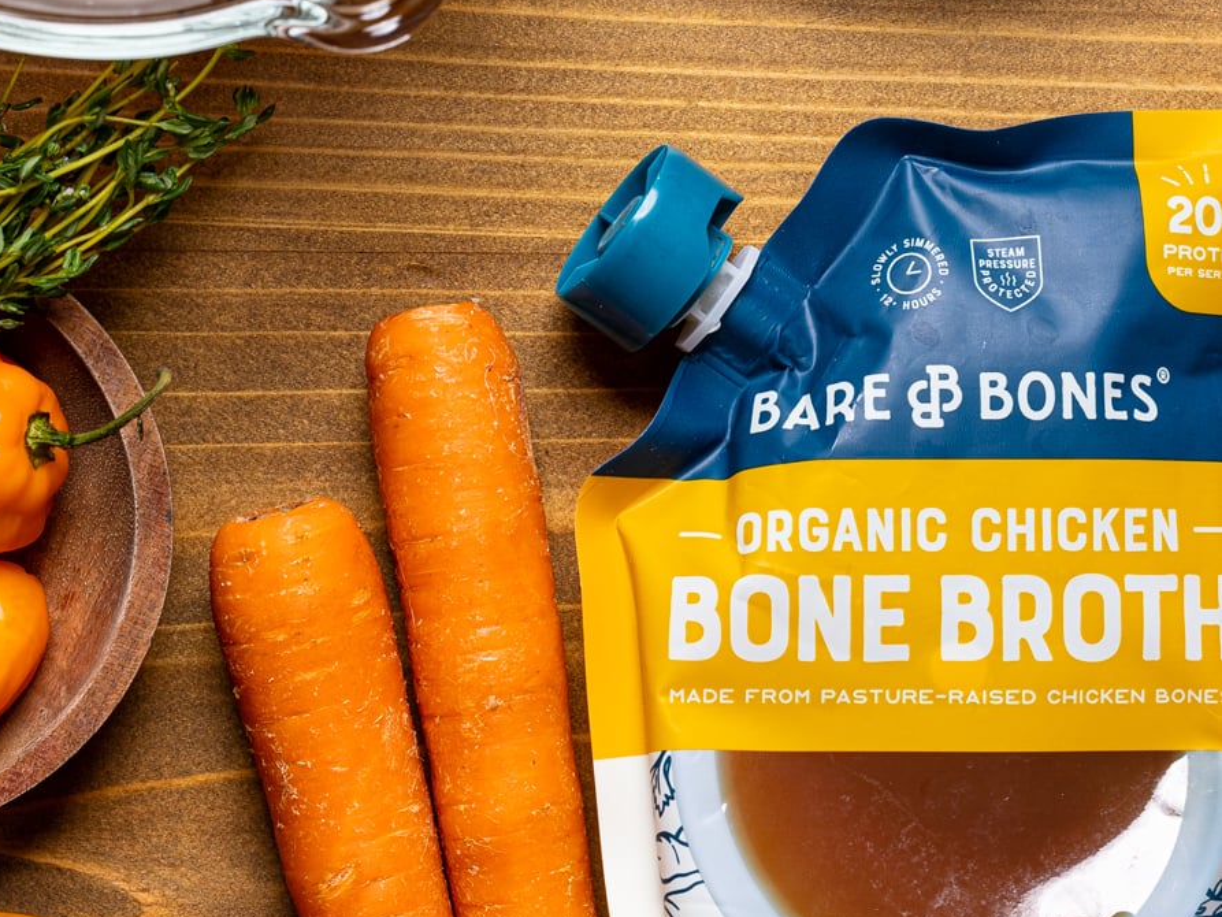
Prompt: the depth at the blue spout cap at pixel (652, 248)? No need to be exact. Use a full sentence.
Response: Along the camera's viewing axis, the blue spout cap at pixel (652, 248) is 20 inches out.

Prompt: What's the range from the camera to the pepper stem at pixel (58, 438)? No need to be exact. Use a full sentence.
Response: The distance from the camera to the pepper stem at pixel (58, 438) comes out to 20 inches.

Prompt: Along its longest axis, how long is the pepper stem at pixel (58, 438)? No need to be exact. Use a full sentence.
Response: In real life, the pepper stem at pixel (58, 438) is about 1 inch long.

